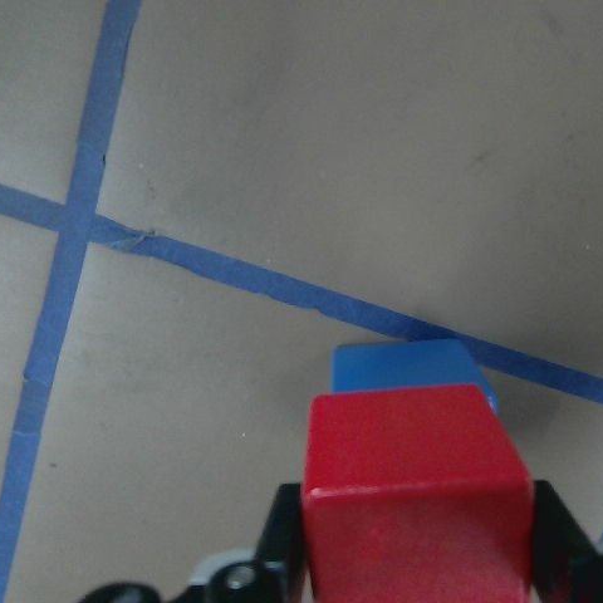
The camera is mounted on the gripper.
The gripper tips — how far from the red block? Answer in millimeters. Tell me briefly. About 35 mm.
